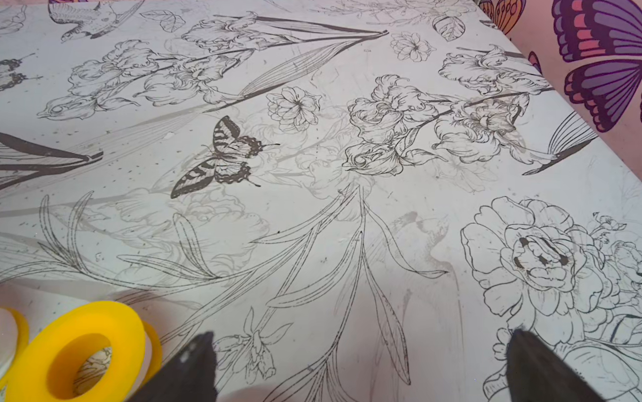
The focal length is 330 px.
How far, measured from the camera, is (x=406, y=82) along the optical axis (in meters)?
0.350

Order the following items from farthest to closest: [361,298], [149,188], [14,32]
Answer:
[14,32], [149,188], [361,298]

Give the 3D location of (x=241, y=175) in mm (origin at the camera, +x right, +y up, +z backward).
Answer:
(-63, 21, -284)

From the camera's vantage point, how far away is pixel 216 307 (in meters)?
0.226

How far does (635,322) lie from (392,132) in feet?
0.723

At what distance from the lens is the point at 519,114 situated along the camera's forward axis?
1.038 ft

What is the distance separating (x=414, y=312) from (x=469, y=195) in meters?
0.105

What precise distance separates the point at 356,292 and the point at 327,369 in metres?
0.045

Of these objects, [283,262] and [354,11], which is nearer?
[283,262]

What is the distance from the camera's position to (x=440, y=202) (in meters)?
0.261

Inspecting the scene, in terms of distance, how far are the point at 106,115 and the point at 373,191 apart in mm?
255

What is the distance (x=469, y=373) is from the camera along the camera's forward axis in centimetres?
19.6

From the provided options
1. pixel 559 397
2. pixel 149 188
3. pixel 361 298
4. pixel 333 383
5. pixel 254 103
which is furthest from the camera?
pixel 254 103

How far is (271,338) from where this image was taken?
0.700 feet

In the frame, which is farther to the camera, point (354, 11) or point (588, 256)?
point (354, 11)

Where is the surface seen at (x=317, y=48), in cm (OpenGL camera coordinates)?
(-0.3, 17.1, -38.8)

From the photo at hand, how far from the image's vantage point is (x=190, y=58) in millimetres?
380

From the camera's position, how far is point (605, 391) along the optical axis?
0.185 metres

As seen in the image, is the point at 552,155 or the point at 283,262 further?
the point at 552,155

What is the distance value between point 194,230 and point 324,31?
283 millimetres

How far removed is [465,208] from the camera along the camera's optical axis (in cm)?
25.7

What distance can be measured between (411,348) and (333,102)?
0.221m

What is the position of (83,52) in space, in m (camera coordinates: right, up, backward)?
(-0.259, 0.155, -0.388)
